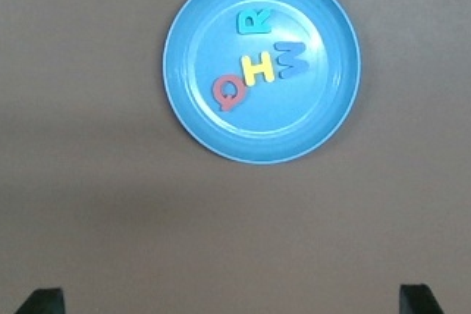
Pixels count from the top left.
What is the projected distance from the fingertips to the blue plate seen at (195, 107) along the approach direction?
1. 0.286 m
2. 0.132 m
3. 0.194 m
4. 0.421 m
4
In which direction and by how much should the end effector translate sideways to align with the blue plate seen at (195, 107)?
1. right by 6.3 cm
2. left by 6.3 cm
2
